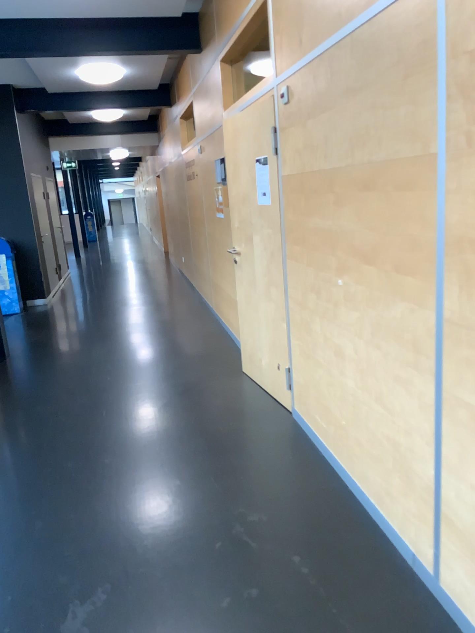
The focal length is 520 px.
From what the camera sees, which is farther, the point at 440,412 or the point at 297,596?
the point at 297,596

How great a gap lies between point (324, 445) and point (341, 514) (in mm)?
579

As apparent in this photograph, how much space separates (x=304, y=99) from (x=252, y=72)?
72.7 inches

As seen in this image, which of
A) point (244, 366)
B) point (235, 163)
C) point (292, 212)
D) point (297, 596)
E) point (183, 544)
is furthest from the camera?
point (244, 366)

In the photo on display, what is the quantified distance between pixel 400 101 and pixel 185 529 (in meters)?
1.97

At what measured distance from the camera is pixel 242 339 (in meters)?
4.28

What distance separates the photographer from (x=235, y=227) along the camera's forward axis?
12.9 ft

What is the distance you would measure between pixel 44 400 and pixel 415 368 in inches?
124

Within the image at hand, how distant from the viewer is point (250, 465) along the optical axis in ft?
9.53

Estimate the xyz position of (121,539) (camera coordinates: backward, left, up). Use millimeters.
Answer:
(-2348, 518, -1033)

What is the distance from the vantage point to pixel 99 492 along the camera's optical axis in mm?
2744

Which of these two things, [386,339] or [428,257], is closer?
[428,257]

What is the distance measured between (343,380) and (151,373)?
232cm

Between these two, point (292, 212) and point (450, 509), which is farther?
point (292, 212)

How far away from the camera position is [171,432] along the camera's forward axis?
337 cm

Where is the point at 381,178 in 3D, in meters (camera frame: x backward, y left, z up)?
(-1.92, -0.53, 0.48)

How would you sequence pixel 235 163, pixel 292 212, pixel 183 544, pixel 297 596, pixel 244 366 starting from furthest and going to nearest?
pixel 244 366
pixel 235 163
pixel 292 212
pixel 183 544
pixel 297 596

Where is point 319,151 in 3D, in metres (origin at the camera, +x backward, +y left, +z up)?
(-2.49, -0.39, 0.76)

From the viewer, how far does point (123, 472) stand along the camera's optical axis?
9.58ft

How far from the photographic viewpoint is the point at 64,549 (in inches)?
90.9

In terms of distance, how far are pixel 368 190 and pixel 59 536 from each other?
2.04 m

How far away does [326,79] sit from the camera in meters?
2.30

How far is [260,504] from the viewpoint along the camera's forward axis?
2529 millimetres
